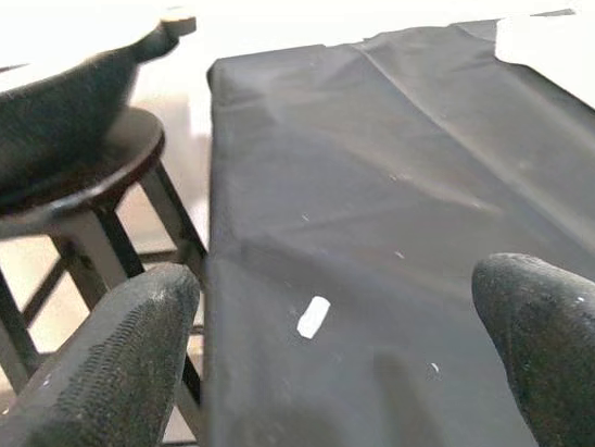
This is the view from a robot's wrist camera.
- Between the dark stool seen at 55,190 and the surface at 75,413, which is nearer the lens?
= surface at 75,413
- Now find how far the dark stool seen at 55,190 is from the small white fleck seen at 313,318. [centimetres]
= 31.3
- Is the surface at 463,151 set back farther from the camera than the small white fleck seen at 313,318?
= Yep
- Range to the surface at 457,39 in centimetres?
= 56.8
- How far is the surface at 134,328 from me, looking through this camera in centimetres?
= 7.4
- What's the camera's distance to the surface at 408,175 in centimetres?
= 30.8
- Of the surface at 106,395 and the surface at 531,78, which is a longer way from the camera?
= surface at 531,78
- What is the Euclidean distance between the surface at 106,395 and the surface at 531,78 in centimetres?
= 48.3
